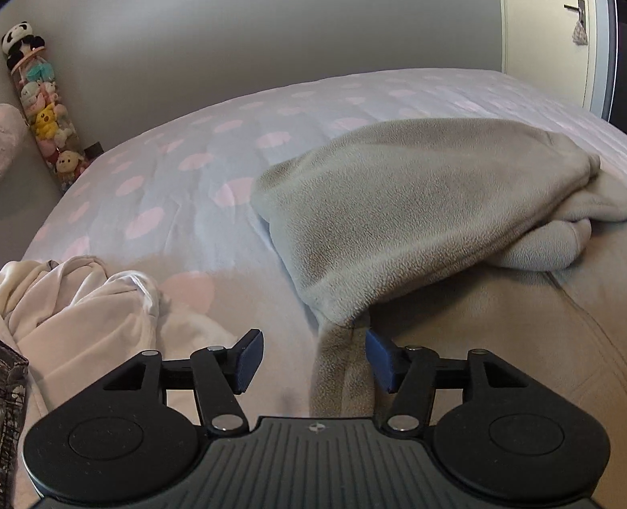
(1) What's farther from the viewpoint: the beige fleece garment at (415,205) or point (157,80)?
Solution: Point (157,80)
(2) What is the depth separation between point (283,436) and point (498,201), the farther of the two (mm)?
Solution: About 149 mm
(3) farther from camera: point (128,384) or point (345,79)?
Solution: Point (345,79)
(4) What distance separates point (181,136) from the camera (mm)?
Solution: About 641 mm
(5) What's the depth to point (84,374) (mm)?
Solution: About 166 mm
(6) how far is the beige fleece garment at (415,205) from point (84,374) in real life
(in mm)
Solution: About 285 mm
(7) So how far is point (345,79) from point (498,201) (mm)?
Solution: About 803 mm
